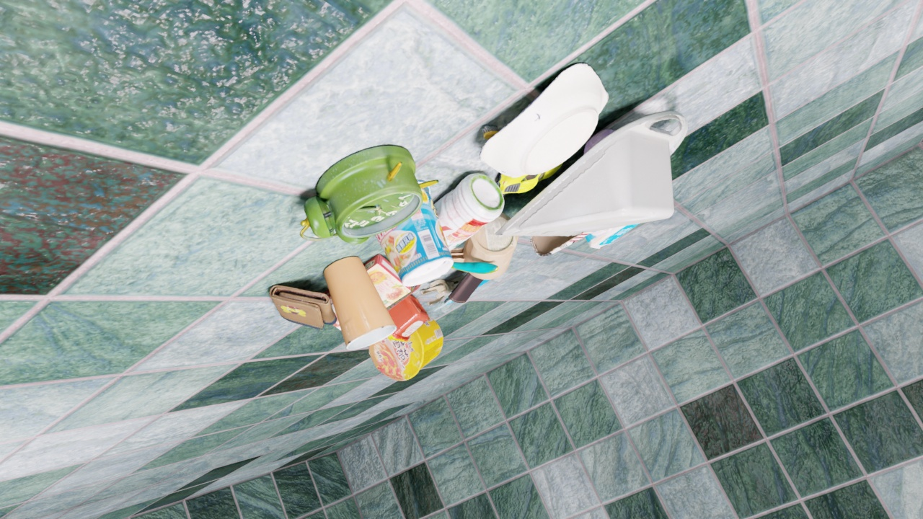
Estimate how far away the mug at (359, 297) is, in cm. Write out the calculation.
Edge pixels: (333, 262), (373, 344)
Physical size across the line of sight ≈ 13.5 cm
Apparent size = sqrt((373 - 333)^2 + (344 - 262)^2) = 91 px
Focal length ≈ 660 px
Depth = focal length * physical size / apparent size = 660 * 13.5 / 91 = 97.9 cm
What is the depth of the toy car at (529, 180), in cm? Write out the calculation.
Edge pixels: (497, 180), (558, 169)
Physical size across the line of sight ≈ 8.7 cm
Apparent size = sqrt((558 - 497)^2 + (180 - 169)^2) = 62 px
Depth = focal length * physical size / apparent size = 660 * 8.7 / 62 = 92.6 cm
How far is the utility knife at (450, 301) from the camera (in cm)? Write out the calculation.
Edge pixels: (430, 304), (486, 280)
Physical size across the line of sight ≈ 12.4 cm
Apparent size = sqrt((486 - 430)^2 + (304 - 280)^2) = 61 px
Depth = focal length * physical size / apparent size = 660 * 12.4 / 61 = 134.2 cm
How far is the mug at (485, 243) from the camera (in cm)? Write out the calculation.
Edge pixels: (506, 218), (472, 274)
Physical size across the line of sight ≈ 10.7 cm
Apparent size = sqrt((506 - 472)^2 + (274 - 218)^2) = 66 px
Depth = focal length * physical size / apparent size = 660 * 10.7 / 66 = 107.0 cm
